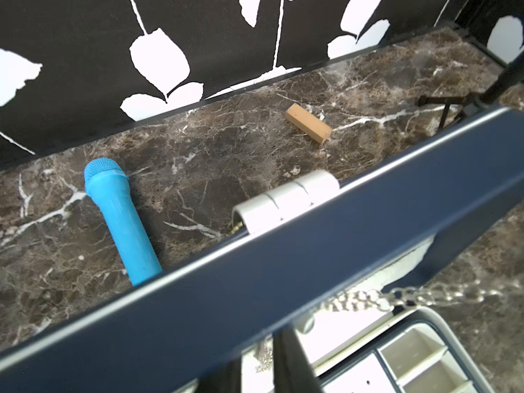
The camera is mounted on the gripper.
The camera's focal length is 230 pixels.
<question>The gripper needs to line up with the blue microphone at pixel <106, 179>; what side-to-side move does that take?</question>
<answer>Left: 18.4 cm</answer>
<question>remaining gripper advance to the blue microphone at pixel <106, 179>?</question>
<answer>19.9 cm</answer>
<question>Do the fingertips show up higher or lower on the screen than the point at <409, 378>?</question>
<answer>Higher</answer>
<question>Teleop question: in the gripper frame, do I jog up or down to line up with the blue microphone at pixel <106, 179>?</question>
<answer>Down</answer>
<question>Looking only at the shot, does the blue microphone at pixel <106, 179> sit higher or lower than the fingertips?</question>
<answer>Higher</answer>
